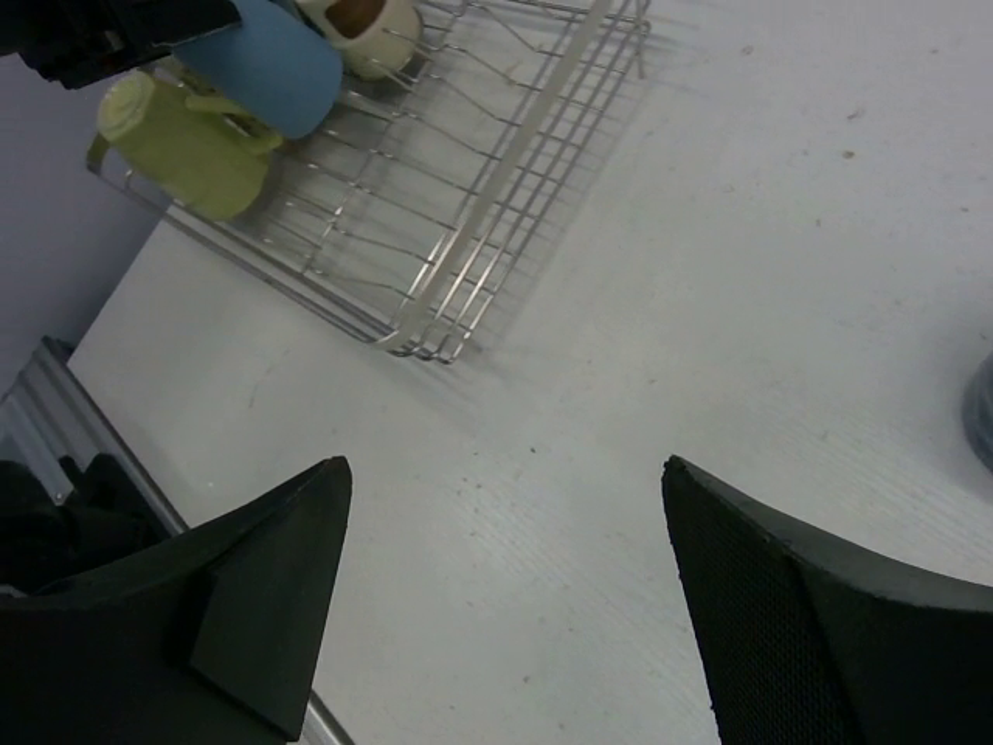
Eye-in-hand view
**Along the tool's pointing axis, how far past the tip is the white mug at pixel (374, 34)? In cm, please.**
About 42.8 centimetres

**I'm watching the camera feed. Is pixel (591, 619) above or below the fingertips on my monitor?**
Below

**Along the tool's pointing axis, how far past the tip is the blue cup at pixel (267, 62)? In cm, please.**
About 34.5 centimetres

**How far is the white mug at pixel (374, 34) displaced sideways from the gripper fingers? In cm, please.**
Left: 10.4 centimetres

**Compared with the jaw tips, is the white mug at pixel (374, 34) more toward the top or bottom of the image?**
Top

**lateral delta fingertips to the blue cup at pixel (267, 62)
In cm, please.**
Left: 16.2 centimetres

